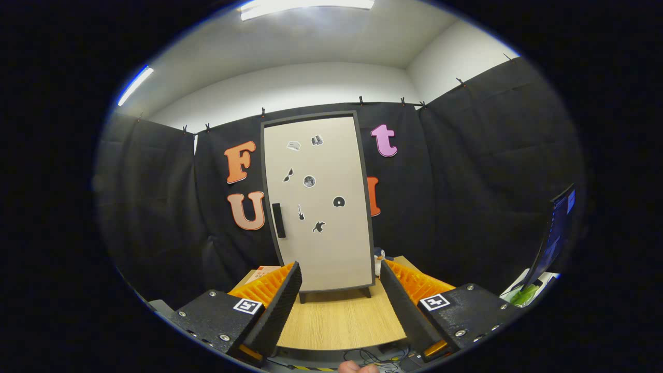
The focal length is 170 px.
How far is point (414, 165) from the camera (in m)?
1.197
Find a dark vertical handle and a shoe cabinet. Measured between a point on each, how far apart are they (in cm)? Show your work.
Dark vertical handle: at (278, 220), depth ≈ 57.0 cm
Shoe cabinet: at (318, 202), depth ≈ 59.1 cm
Gap across the image ≈ 16.0 cm
Depth gap = 59.1 - 57.0 = 2.1 cm
Straight-line distance = sqrt(gap across the image^2 + depth gap^2) = sqrt(16.0^2 + 2.1^2) = 16.1 cm
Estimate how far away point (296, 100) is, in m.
1.313
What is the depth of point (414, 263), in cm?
119.1
